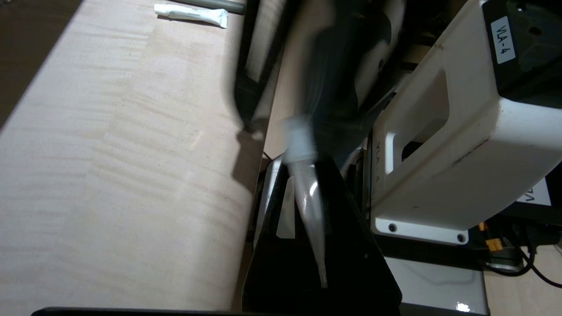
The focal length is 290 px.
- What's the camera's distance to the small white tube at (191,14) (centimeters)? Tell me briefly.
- It's about 29.3 cm away.
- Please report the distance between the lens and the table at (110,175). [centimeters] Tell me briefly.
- The depth is 22.8 cm.
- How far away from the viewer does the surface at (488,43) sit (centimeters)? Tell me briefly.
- 21.1 cm, roughly.
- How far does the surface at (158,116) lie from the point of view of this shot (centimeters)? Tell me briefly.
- Looks like 25.2 cm.
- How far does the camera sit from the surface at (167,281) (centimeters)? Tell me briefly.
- Close to 20.5 cm.
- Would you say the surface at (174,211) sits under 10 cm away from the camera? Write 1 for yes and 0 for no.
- 0
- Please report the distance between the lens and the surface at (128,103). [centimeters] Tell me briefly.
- The camera is 25.3 cm from the surface at (128,103).
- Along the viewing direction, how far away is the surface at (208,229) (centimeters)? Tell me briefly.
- That's 22.4 cm.
